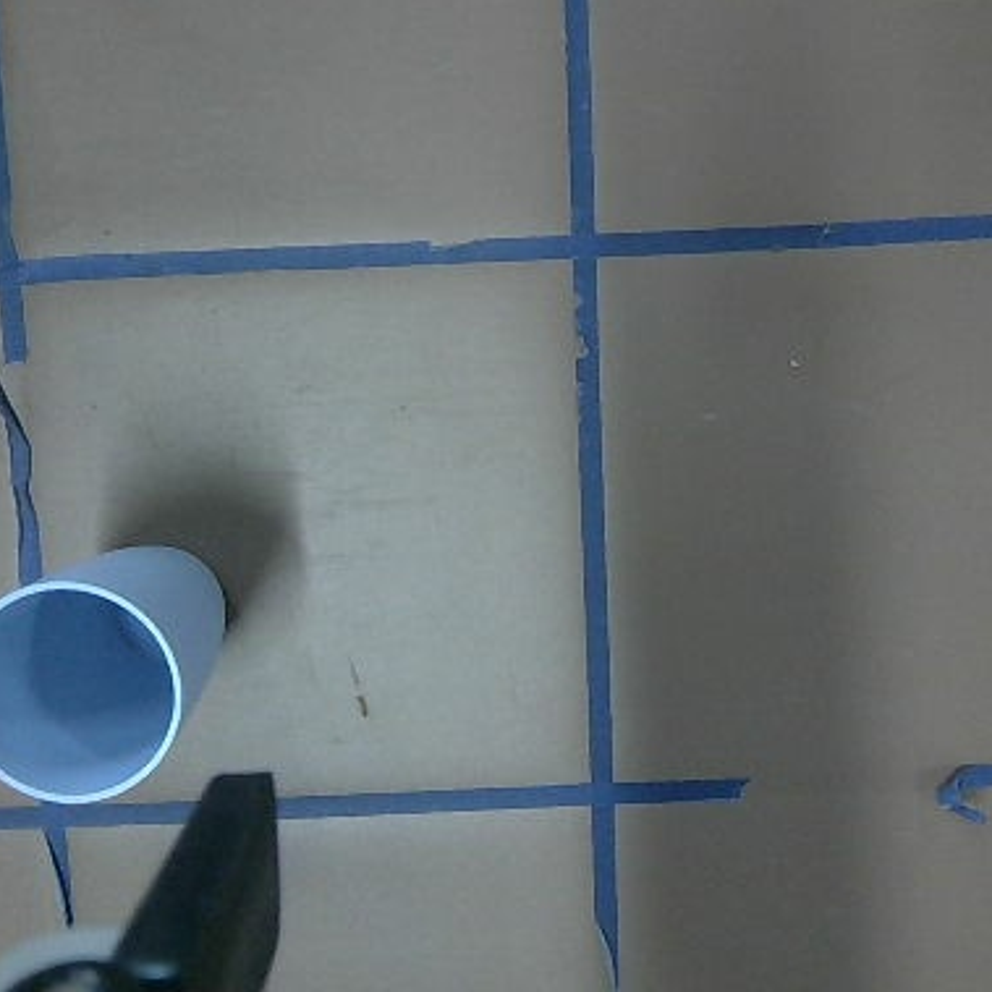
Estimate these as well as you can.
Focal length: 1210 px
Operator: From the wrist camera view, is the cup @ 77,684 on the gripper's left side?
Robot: yes
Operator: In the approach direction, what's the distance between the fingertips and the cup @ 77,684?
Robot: about 319 mm
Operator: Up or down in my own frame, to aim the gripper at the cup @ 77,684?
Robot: down
